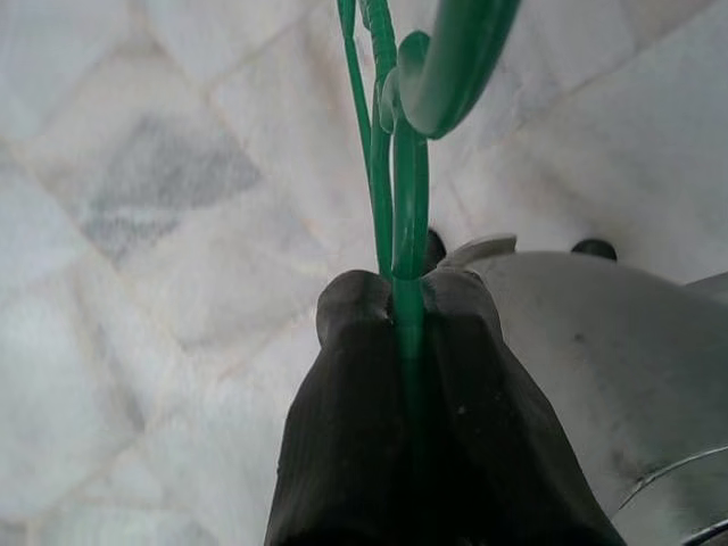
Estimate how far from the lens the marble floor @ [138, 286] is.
Somewhere near 62.8 centimeters.

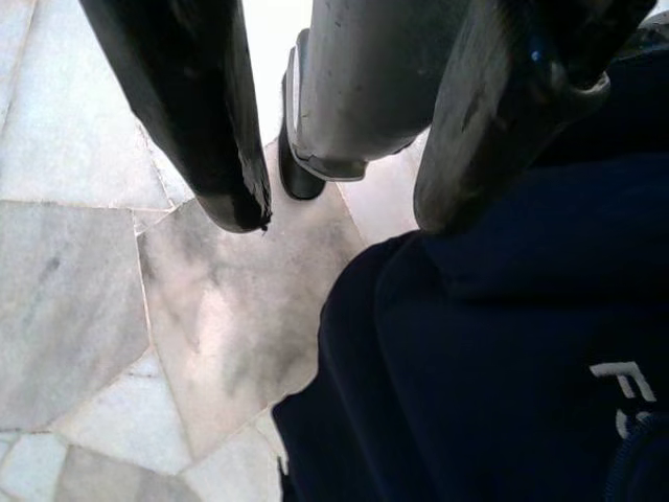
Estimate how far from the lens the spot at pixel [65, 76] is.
Somewhere near 56.2 centimeters.

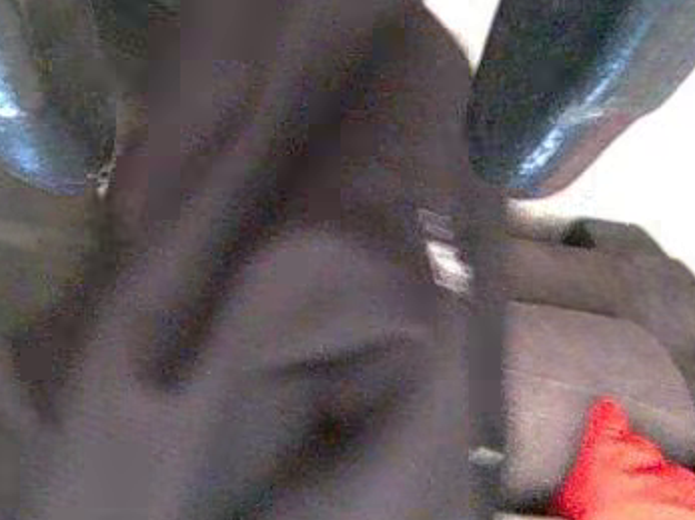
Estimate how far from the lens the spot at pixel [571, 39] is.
Somewhere near 7.4 centimeters.

